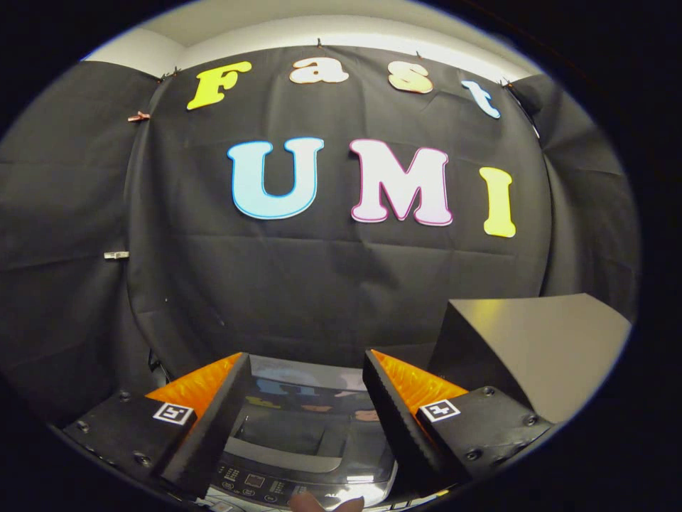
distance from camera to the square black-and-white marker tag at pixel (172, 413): 5.0 centimeters
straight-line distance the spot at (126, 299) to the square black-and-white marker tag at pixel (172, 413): 101.3 centimeters
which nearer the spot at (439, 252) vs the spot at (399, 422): the spot at (399, 422)
